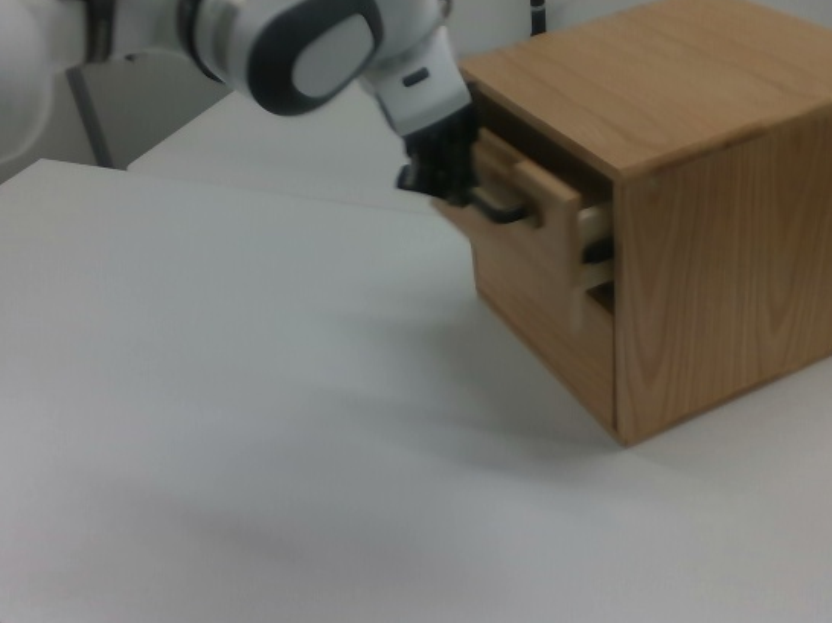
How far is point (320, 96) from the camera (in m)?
0.670
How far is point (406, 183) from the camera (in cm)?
82.7
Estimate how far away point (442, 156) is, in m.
0.844
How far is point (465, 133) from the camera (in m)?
0.865
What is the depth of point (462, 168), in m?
0.906
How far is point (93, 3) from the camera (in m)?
0.649
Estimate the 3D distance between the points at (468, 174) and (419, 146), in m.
0.109
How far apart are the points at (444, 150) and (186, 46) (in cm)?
24.8
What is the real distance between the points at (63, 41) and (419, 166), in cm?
32.0
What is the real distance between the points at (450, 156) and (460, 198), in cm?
6.9
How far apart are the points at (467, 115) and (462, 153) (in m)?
0.036
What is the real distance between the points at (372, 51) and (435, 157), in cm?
17.7
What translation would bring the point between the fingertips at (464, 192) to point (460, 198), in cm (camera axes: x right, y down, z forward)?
-0.4, 0.7, -2.0
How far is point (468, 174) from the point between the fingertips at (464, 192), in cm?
2.2
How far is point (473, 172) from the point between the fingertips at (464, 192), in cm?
2.5
